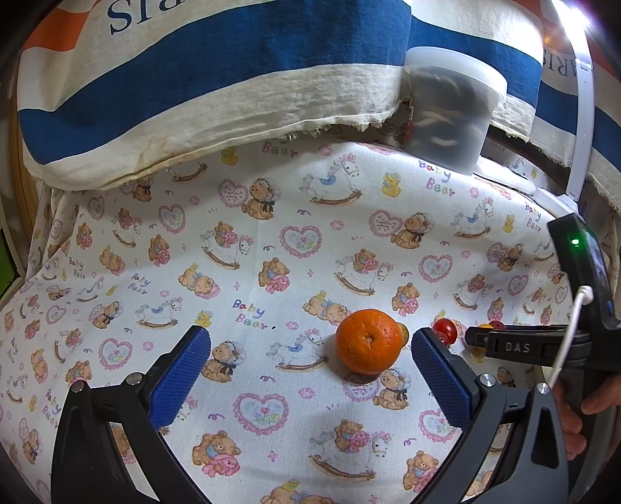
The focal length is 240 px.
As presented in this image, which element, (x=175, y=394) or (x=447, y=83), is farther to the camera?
(x=447, y=83)

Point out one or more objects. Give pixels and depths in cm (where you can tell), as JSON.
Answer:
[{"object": "desk", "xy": [272, 240], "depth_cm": 21.3}, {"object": "blue-and-cream striped fabric", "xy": [217, 78], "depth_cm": 11.4}, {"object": "cherry tomato", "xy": [445, 330], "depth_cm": 18.9}, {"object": "orange", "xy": [368, 341], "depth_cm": 15.2}, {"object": "lidded plastic tub", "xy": [452, 113], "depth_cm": 14.6}, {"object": "small tan fruit", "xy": [404, 332]}]

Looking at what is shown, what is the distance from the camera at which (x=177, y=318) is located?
0.18m

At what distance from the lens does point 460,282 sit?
8.39 inches

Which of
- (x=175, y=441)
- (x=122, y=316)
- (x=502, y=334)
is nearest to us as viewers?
(x=175, y=441)

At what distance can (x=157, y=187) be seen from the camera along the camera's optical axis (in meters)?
0.19

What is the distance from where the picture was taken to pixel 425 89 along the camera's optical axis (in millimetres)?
148

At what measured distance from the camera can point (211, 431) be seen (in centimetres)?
11.3

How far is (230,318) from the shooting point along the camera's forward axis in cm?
19.6

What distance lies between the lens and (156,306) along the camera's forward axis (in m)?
0.19

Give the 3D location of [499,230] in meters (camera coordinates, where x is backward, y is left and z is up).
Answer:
(-0.176, -0.184, 0.027)

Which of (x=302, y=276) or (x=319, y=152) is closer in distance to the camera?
(x=319, y=152)

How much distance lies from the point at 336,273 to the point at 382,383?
0.11 m

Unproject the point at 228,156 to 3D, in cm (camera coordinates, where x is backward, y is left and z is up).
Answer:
(-17.5, 6.6, 8.4)

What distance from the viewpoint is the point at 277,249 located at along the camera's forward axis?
8.51 inches

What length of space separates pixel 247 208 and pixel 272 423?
170 millimetres

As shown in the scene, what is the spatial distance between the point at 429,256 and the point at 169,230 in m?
0.26

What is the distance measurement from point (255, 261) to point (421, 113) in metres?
0.21
